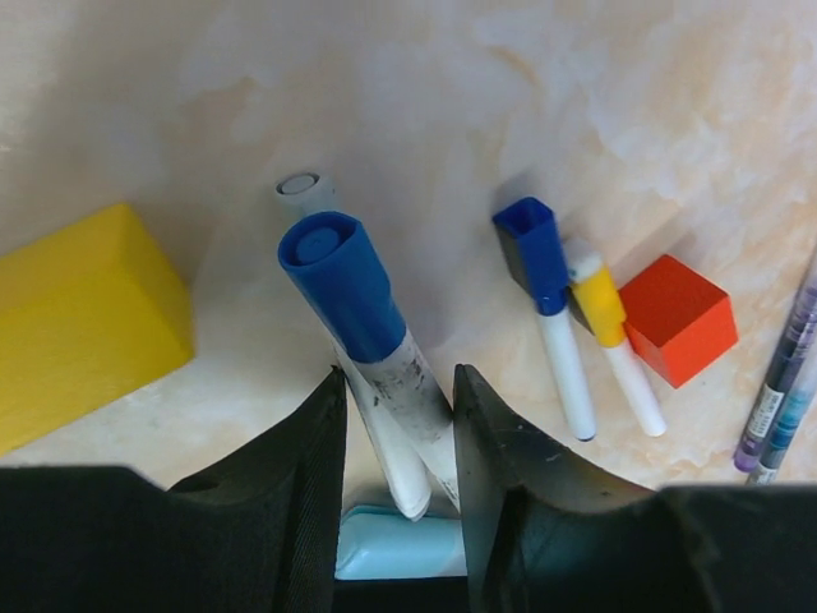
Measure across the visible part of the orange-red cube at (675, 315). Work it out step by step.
Actual size ~ 3.4 cm
Edges: (641, 273), (712, 361)
Size in the image = sqrt((712 - 641)**2 + (361 - 273)**2) = 113 px
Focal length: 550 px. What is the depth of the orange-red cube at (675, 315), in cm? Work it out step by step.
Distance = focal length * actual size / size in the image = 550 * 3.4 / 113 = 16.5 cm
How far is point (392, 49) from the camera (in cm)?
11.0
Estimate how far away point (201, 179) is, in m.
0.11
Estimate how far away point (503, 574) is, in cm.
7.8
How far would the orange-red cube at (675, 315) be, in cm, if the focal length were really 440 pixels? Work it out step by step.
Distance = focal length * actual size / size in the image = 440 * 3.4 / 113 = 13.2 cm
